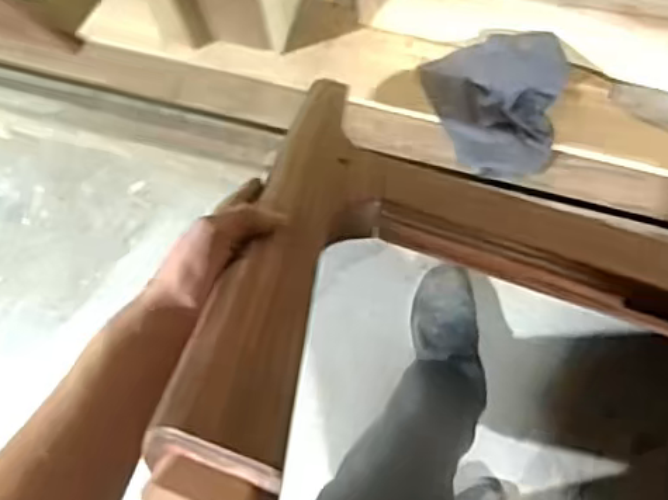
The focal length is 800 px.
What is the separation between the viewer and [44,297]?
1420mm

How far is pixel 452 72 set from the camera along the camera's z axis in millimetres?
914

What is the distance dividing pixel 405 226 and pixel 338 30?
39.7cm

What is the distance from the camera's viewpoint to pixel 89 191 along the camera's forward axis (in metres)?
1.391

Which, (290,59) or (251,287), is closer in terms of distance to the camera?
(251,287)

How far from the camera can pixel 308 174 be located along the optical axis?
649 millimetres

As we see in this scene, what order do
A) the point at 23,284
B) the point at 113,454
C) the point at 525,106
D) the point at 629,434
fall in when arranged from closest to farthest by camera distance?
the point at 113,454 → the point at 525,106 → the point at 629,434 → the point at 23,284

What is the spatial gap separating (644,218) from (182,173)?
77.2cm

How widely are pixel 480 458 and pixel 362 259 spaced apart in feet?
1.255

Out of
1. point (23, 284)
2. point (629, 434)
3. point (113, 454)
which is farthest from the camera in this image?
point (23, 284)

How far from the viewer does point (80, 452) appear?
17.73 inches

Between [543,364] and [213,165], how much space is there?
0.672 meters

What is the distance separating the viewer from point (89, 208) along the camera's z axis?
1400mm

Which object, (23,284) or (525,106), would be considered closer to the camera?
(525,106)

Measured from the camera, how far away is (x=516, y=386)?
1.313 m

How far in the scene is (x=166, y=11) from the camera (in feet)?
2.907

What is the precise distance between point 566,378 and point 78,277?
847mm

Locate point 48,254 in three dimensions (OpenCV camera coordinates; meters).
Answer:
(-0.496, 0.009, 1.417)

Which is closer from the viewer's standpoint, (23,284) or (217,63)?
(217,63)

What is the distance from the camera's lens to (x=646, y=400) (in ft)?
4.186

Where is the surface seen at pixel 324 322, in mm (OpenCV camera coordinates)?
(-17, 123, 1369)

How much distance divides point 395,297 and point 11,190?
69.3cm

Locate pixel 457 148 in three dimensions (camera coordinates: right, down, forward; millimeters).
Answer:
(141, -116, 914)
